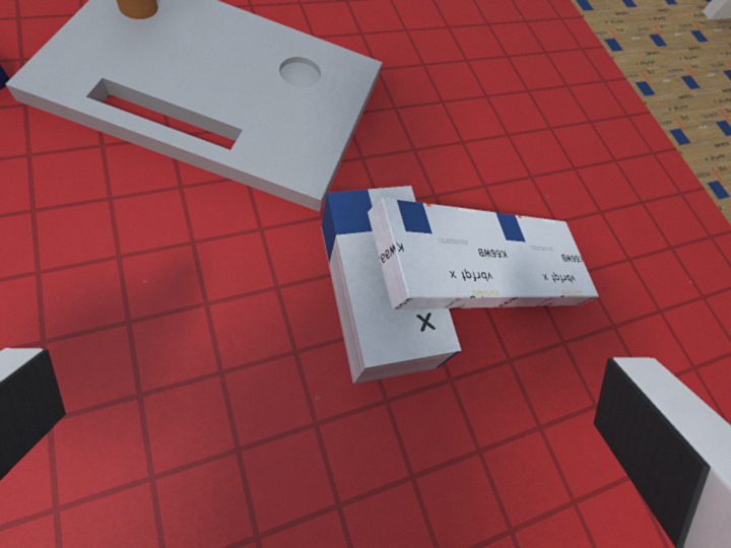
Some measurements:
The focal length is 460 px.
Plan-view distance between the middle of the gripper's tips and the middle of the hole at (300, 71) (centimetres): 18.9
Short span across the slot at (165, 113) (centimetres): 1.4
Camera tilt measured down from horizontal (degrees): 63
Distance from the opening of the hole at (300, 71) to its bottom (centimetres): 0.4
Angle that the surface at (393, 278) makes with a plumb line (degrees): 19
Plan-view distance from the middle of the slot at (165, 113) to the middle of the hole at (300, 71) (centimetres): 7.5
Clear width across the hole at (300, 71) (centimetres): 2.3
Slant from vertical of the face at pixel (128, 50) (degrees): 90
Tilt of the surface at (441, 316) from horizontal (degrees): 0
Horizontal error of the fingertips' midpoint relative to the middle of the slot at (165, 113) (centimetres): 16.5
